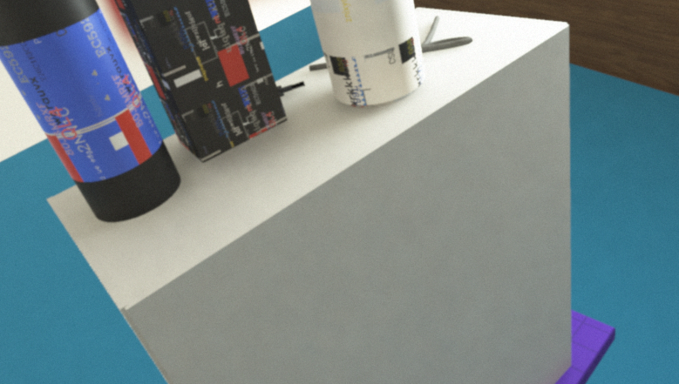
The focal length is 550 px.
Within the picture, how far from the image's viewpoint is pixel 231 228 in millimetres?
393

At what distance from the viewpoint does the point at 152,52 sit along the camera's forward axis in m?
0.435

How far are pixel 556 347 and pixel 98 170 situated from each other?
26.24 inches

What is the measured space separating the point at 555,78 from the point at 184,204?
0.391 metres

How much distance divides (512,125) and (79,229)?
406mm

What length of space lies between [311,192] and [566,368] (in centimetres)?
62.5

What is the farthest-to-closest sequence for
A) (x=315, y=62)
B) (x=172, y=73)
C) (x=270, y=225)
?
(x=315, y=62)
(x=172, y=73)
(x=270, y=225)

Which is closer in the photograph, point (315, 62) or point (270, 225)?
point (270, 225)

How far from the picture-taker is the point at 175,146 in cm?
53.1

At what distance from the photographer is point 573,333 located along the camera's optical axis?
35.04 inches

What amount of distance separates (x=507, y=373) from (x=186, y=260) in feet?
1.664

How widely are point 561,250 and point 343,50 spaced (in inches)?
16.25

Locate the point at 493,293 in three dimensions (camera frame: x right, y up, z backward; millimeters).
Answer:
(177, -116, -626)

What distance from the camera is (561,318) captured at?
2.511ft

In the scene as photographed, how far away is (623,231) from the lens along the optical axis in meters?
2.221

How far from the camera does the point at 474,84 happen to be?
0.487m

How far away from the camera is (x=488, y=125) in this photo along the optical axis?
1.699 feet

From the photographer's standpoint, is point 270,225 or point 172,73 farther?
point 172,73

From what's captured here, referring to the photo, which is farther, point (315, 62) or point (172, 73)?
point (315, 62)

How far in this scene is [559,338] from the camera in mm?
782

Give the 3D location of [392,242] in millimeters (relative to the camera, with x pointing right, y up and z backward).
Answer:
(47, -45, -486)

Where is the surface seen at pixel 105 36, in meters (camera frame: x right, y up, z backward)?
(-0.167, 0.111, -0.390)

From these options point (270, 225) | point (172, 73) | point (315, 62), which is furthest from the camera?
point (315, 62)
